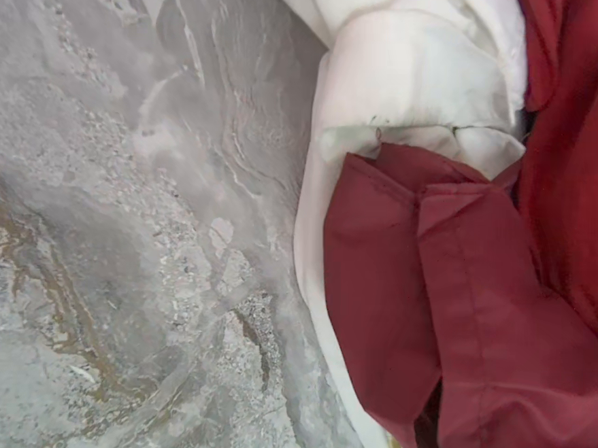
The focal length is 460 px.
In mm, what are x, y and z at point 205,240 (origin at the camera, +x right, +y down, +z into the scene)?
(-41, 8, 211)

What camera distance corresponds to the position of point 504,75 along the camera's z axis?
0.223m

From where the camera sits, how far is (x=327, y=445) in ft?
0.742

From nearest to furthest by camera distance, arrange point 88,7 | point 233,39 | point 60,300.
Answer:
point 60,300 < point 88,7 < point 233,39

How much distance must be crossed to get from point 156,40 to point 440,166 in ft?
0.436

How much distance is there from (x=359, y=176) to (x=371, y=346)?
6.6 cm

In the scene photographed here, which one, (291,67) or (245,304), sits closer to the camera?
(245,304)

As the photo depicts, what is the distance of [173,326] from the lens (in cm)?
19.9

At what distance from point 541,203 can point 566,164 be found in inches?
0.88

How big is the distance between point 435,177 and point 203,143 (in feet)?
0.344

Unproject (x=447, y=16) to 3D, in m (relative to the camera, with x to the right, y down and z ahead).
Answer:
(0.068, -0.087, 0.212)

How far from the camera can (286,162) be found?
0.777 feet

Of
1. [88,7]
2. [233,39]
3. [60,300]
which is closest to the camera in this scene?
[60,300]

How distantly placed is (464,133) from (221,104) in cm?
12.0

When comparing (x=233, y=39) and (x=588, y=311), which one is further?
(x=233, y=39)

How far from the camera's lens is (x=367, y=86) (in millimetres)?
199

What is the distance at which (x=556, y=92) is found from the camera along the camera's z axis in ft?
0.752

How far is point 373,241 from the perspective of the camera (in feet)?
0.637

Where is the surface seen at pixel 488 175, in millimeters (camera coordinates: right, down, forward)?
(104, -24, 245)

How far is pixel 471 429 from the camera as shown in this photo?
163 mm

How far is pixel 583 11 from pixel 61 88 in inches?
9.15

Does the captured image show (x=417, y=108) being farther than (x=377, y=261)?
Yes

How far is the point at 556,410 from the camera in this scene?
16.1 cm
